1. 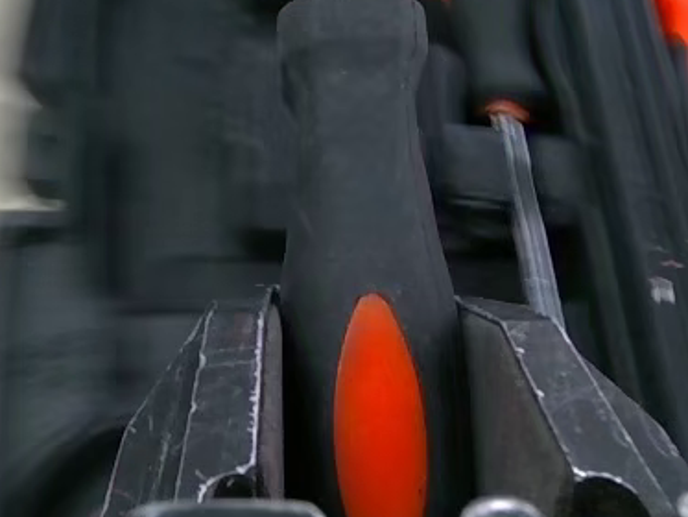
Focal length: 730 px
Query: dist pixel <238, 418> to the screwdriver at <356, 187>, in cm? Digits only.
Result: 3.9
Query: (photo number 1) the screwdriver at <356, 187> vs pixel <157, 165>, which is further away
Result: pixel <157, 165>
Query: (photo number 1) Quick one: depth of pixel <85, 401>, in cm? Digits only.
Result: 14.3
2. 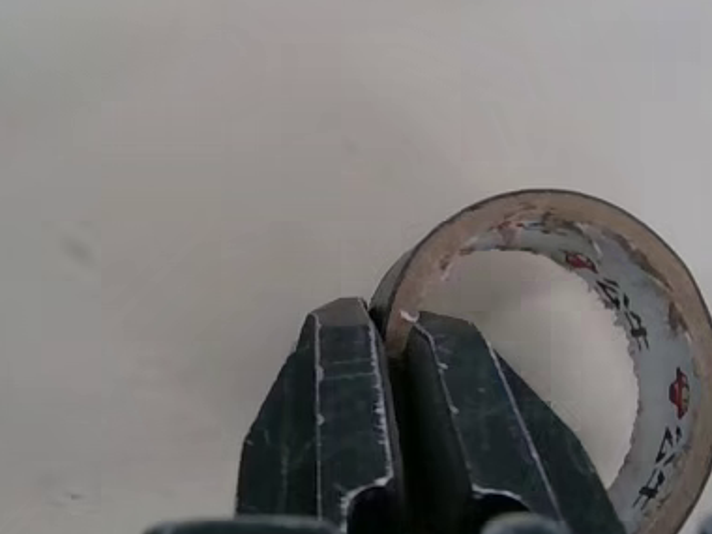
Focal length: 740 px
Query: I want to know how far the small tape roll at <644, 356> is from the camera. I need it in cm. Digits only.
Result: 11.7
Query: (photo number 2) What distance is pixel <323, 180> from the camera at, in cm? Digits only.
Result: 11.9
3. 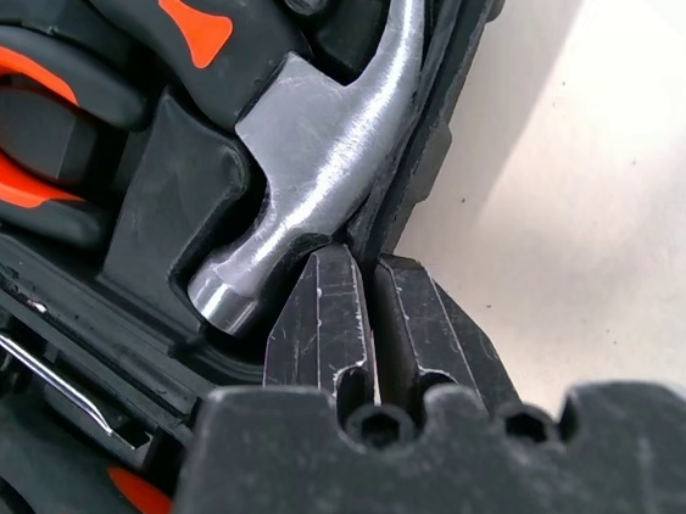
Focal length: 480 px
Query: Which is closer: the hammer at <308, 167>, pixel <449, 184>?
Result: hammer at <308, 167>
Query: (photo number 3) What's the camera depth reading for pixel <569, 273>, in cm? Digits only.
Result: 11.8
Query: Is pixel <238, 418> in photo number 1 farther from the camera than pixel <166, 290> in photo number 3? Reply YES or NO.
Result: NO
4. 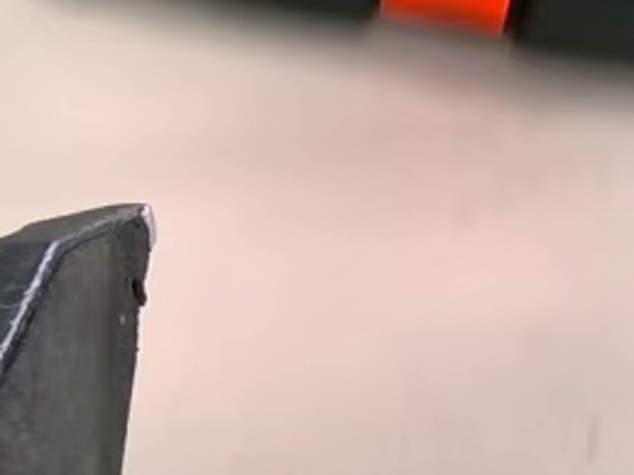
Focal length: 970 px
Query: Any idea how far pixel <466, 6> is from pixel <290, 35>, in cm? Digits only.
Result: 4.4
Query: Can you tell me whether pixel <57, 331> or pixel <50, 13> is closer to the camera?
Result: pixel <57, 331>
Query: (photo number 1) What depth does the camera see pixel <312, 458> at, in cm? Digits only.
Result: 7.9
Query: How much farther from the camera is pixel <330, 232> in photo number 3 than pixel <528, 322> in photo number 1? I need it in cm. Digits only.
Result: 2.5
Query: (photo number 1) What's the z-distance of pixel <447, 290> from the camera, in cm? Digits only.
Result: 9.1
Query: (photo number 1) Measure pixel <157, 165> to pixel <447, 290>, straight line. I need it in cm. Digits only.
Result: 10.3
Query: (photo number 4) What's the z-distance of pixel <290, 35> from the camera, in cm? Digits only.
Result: 23.0
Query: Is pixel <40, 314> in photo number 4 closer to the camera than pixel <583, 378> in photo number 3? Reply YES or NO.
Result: YES
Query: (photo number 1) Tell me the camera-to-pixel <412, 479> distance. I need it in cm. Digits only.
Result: 7.8
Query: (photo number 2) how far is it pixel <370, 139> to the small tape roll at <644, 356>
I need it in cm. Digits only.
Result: 5.5
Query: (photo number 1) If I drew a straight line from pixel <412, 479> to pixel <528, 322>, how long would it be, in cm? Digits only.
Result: 2.1
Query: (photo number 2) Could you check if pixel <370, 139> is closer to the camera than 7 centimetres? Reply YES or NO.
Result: NO
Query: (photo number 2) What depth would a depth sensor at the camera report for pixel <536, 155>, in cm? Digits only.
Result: 12.2
